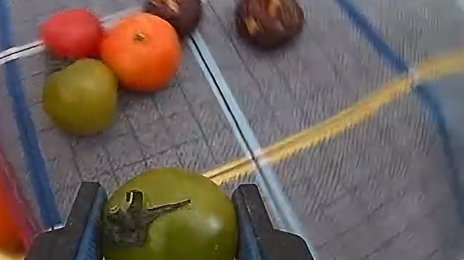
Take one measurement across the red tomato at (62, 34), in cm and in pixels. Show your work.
Actual size ≈ 3.5 cm
Opposite edges: (39, 34), (103, 34)
Size in the image = 103 - 39 = 64 px
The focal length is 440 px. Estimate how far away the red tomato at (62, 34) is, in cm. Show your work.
Depth = focal length * actual size / size in the image = 440 * 3.5 / 64 = 24.1 cm
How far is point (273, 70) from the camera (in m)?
0.245
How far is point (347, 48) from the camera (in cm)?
25.3
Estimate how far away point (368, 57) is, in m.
0.249
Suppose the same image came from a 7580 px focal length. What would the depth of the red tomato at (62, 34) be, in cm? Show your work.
Depth = focal length * actual size / size in the image = 7580 * 3.5 / 64 = 414.5 cm
